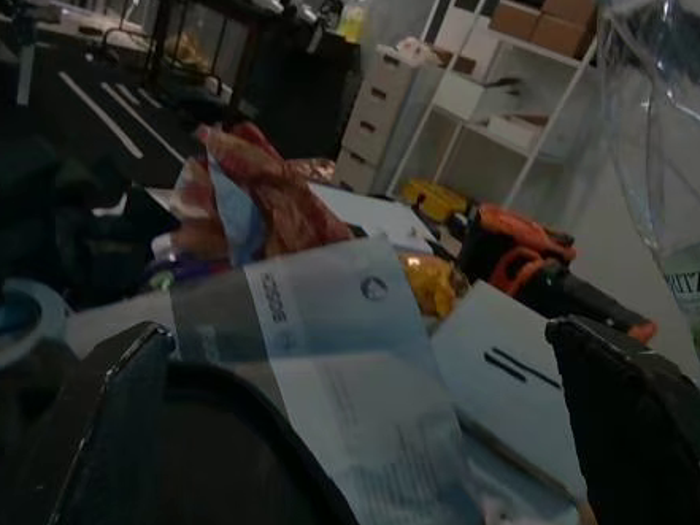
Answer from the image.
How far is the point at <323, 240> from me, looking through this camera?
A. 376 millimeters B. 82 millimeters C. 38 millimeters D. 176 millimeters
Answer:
A.
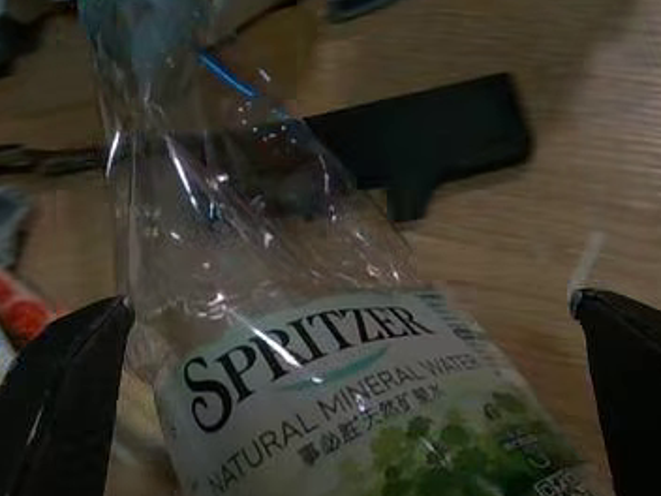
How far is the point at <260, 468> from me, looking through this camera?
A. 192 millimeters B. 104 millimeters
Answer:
B.
